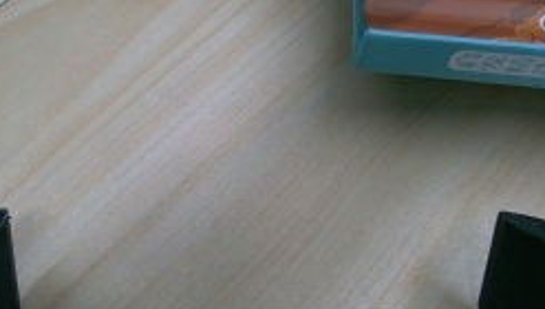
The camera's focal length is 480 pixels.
depth reading for the spot at (292, 232): 4.1 inches
distance from camera to the spot at (473, 54): 3.7 inches
Euclidean the spot at (18, 5)–the spot at (473, 54): 4.6 inches
estimated depth of the spot at (449, 107): 5.0 inches
camera depth of the spot at (490, 221): 4.4 inches
depth to the spot at (18, 5): 5.1 inches
3D dist the spot at (490, 221) to the spot at (336, 175): 1.4 inches
line length the spot at (292, 232) to the spot at (435, 257): 1.2 inches
